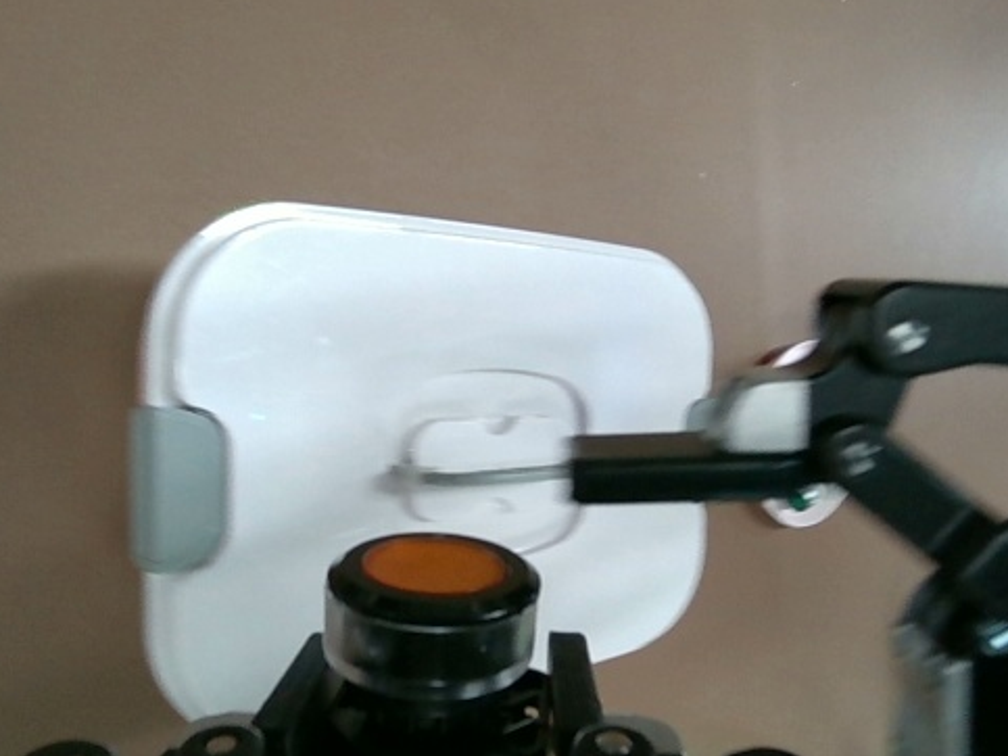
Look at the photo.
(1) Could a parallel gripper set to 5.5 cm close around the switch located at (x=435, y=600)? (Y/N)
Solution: Y.
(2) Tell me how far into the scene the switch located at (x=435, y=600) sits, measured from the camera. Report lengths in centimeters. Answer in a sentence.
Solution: The distance between the lens and the switch located at (x=435, y=600) is 12.6 cm.
